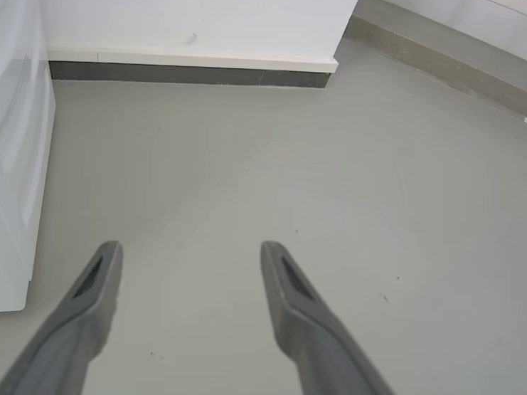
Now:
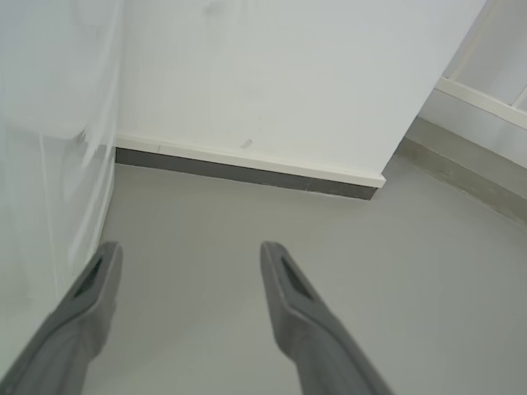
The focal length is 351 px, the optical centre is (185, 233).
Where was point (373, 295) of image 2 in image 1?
[329, 179]
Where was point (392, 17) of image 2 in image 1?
out of view
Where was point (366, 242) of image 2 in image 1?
[321, 129]
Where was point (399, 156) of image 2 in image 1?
[353, 39]
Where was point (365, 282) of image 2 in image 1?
[321, 168]
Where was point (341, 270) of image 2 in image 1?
[296, 159]
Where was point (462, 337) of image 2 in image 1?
[413, 207]
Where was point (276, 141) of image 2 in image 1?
[221, 32]
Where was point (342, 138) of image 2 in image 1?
[290, 21]
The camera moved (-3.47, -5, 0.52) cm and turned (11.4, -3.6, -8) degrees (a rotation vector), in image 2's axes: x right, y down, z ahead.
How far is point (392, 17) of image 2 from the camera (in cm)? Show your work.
In image 1: out of view, so can't triangulate
Depth ≈ 67.5 cm
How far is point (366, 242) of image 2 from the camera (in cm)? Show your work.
In image 1: (321, 129)
Lens distortion: small
Corrected for the turn = (321, 129) rotated by (-11.4, 3.6, 8) degrees = (350, 221)
Shift in y = 221 - 242 = -21 px
Pixels from centre = 221 - 233 = -12 px
Depth = (focal length * move down - pixels from centre * move ahead) / shift = (351 * (-5) - (-12) * 0.52) / (-21) = (-1755 - (-6.24)) / (-21) = -1748.76 / (-21) = 83.3 cm
